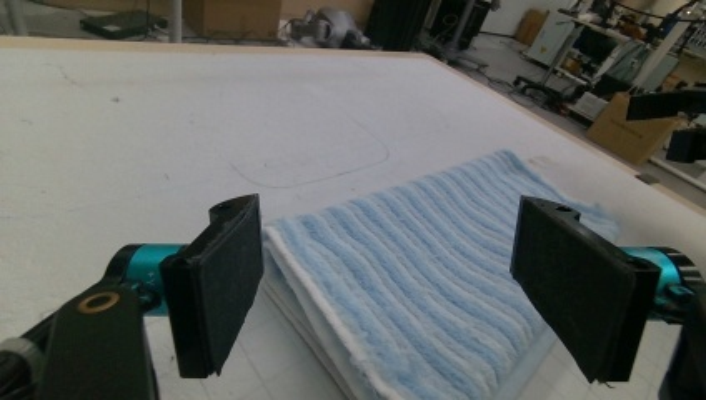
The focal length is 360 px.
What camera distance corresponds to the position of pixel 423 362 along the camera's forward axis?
0.560 feet

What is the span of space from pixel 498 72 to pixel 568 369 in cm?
364.5

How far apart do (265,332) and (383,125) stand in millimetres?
261

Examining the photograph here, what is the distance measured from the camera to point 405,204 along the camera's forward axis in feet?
0.881

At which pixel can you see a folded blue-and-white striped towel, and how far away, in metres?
[433, 250], 0.239 metres

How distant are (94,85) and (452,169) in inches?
11.72

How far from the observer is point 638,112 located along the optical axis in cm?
32.8

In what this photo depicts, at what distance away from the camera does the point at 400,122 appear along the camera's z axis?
0.394 m

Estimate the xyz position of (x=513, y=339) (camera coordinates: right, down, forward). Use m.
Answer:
(0.088, 0.077, 0.198)

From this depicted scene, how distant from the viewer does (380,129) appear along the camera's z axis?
1.193ft

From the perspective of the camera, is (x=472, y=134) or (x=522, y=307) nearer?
(x=522, y=307)

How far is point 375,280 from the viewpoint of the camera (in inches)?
8.04

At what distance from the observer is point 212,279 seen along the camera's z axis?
0.070 m

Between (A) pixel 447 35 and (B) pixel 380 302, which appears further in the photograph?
(A) pixel 447 35

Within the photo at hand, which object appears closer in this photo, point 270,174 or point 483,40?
point 270,174

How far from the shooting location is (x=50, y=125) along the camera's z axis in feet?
0.751

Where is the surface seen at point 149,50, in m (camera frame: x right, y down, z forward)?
(-0.201, -0.147, 0.353)

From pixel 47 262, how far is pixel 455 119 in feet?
1.352
